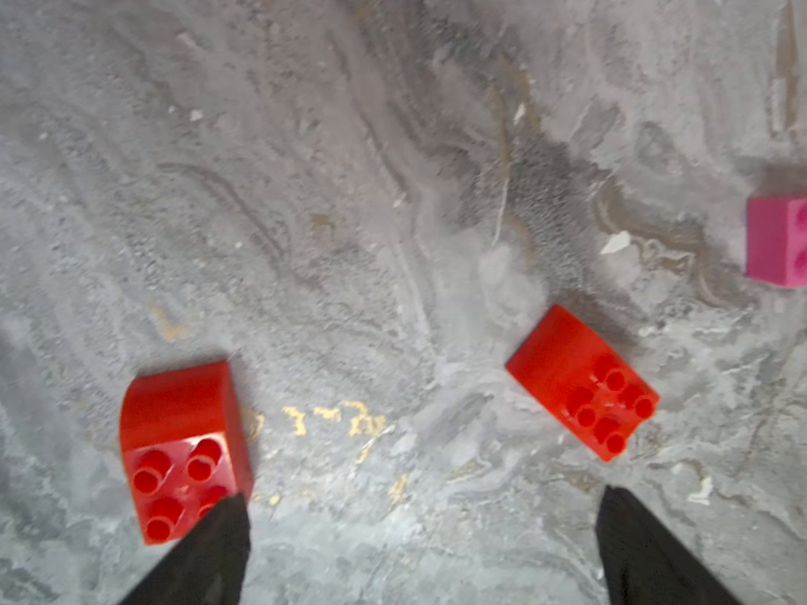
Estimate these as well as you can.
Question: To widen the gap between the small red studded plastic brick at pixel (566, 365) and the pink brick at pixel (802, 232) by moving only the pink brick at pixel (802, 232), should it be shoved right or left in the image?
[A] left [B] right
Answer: [B]

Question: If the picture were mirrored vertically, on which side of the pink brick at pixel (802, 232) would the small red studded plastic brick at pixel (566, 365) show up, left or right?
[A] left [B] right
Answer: [A]

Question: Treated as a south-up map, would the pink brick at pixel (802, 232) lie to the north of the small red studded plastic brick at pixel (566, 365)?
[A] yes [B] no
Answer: [B]

